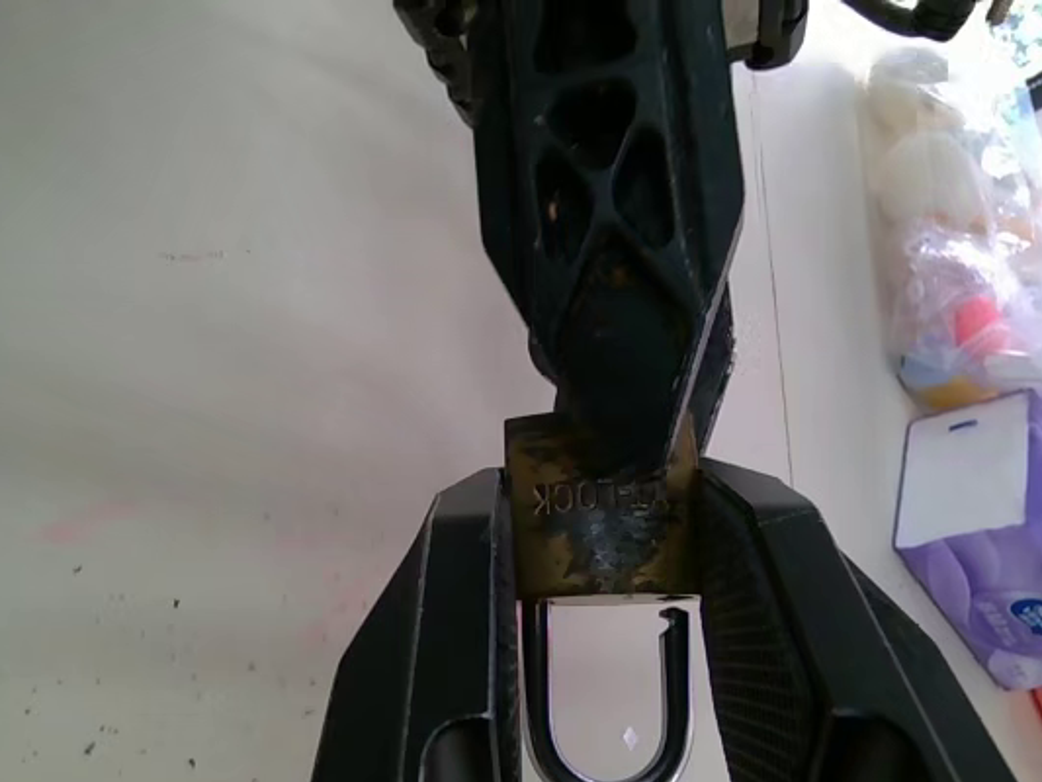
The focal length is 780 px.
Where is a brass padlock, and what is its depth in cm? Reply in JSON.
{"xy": [595, 536], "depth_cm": 9.0}
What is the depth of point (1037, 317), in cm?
38.7
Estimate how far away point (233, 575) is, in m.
0.149
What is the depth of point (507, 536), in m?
0.087
